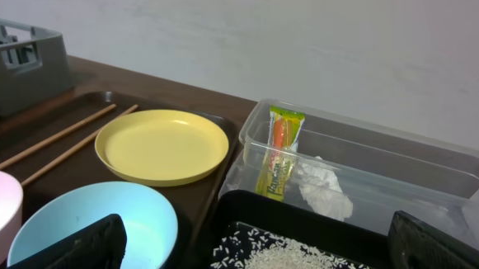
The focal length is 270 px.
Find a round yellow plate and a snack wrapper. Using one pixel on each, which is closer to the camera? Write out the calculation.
Round yellow plate: pixel (161, 148), depth ≈ 40.0 cm
Snack wrapper: pixel (288, 120), depth ≈ 35.5 cm
Depths: 35.5 < 40.0
Closer: snack wrapper
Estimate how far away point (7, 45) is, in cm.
39.8
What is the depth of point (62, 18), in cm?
64.3
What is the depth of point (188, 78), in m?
0.64
